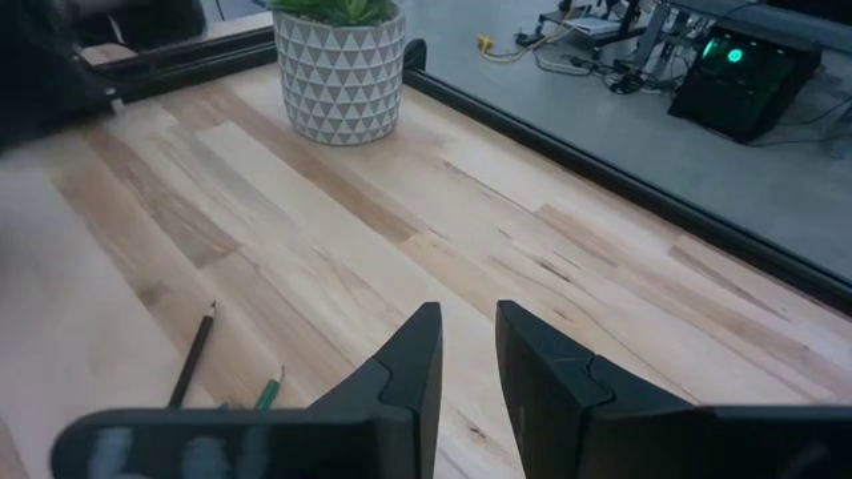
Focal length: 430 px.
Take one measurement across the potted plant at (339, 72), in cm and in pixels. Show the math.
Actual size ~ 12.2 cm
Endpoints: (281, 72), (401, 72)
Apparent size = 401 - 281 = 120 px
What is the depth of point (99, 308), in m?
0.31
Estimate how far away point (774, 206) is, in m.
1.96
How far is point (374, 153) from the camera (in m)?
0.47
